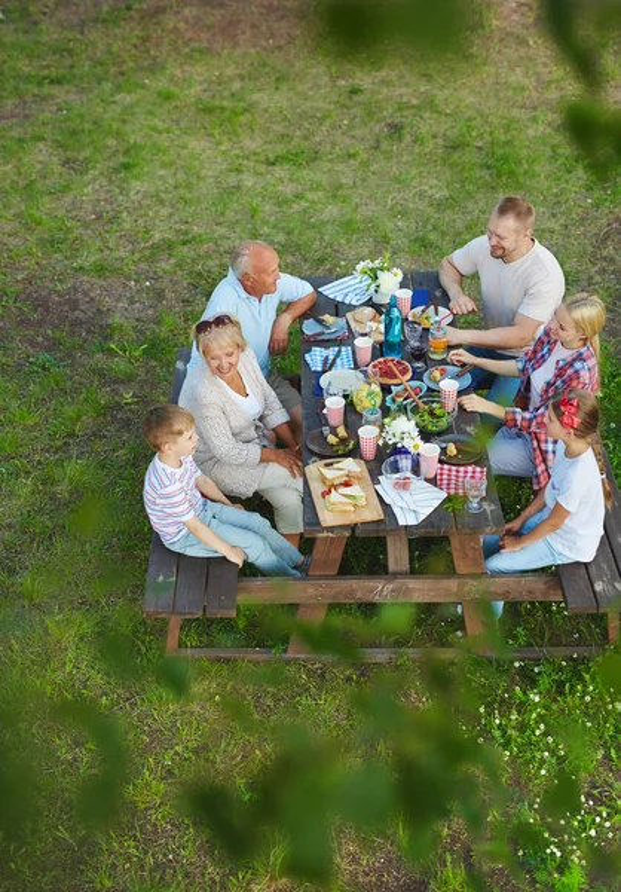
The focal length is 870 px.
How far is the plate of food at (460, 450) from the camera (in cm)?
402.7
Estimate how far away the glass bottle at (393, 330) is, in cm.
471.9
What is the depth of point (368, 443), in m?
4.00
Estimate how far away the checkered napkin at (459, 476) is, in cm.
392.4
